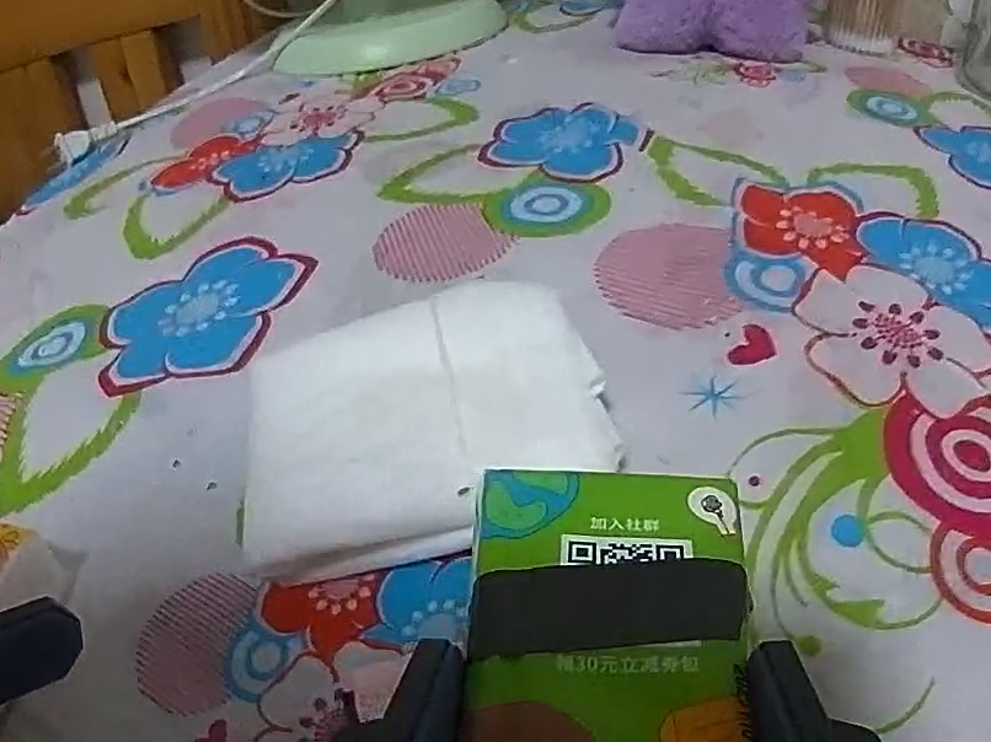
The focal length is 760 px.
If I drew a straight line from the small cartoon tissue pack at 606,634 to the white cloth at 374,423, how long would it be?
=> ~3.2 in
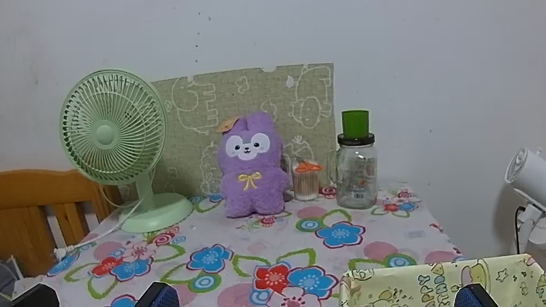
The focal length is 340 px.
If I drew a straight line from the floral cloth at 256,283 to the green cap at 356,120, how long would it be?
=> ~13.5 in
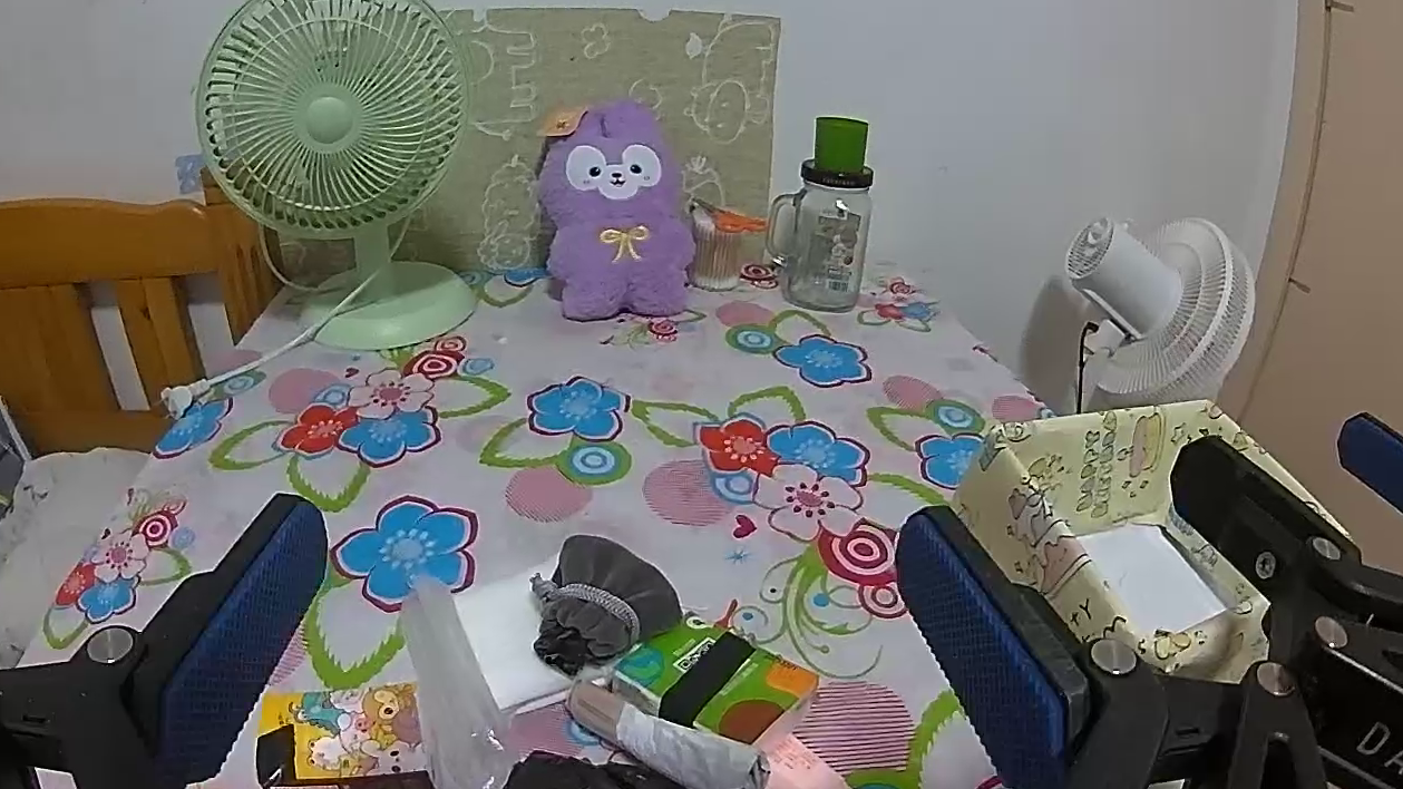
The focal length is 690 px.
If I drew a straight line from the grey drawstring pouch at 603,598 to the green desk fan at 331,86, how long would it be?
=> ~15.4 in
